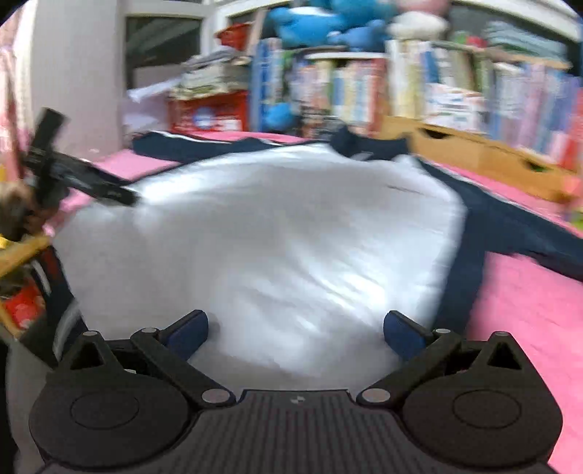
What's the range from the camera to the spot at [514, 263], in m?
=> 0.200 m
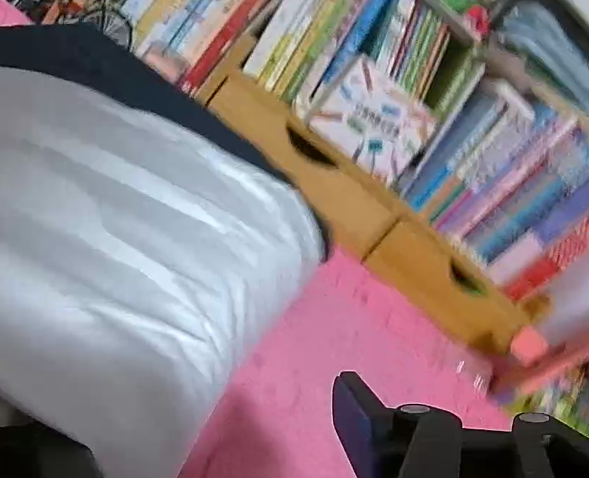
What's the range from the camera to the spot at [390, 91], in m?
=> 0.546 m
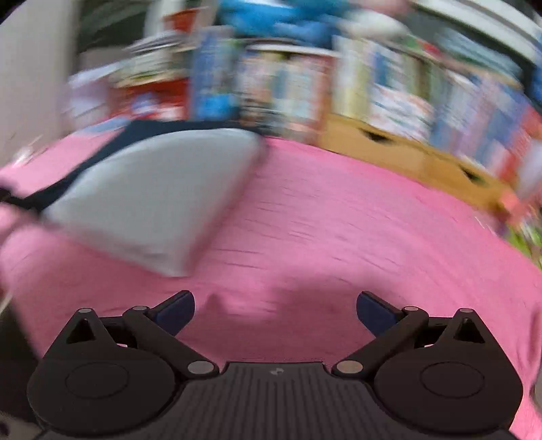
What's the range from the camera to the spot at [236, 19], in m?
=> 0.456 m
